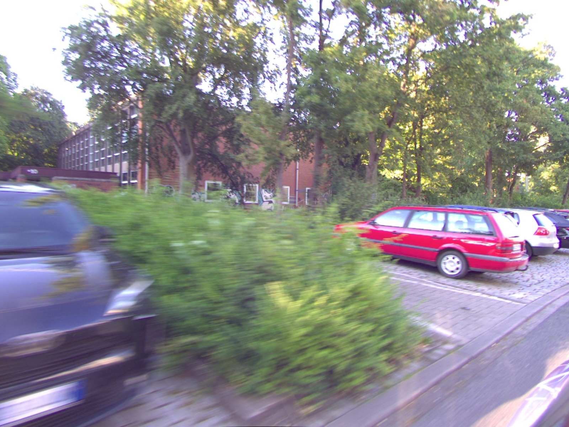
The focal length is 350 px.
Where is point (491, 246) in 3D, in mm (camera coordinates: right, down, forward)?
(4033, 608, 7140)

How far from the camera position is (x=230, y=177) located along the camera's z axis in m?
23.6

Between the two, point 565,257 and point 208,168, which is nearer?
point 565,257

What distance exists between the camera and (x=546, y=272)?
8890 millimetres

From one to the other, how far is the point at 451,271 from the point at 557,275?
311 cm

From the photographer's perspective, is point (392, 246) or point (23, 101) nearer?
point (23, 101)

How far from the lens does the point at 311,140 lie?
12.5 m

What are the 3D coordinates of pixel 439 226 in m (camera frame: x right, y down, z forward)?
(3.52, 0.29, 8.25)

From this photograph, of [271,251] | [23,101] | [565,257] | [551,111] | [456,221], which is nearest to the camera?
[271,251]

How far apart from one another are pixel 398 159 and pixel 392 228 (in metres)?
6.13

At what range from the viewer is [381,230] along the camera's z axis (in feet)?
29.0

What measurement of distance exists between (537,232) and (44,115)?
12428mm

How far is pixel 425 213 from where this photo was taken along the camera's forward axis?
825cm

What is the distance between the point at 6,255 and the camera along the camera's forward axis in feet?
7.30

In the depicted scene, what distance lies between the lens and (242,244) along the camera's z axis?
381cm

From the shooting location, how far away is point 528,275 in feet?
27.5

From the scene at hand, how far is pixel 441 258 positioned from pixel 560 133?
19.6m

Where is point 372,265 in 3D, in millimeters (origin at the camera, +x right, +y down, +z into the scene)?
(1978, 1140, 8124)

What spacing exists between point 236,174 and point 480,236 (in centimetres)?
1802

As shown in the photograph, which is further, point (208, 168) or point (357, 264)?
point (208, 168)

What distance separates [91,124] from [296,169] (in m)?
19.8

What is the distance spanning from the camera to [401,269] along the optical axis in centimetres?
803

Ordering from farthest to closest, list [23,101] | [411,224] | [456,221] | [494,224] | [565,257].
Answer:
[565,257] > [411,224] > [456,221] > [494,224] > [23,101]
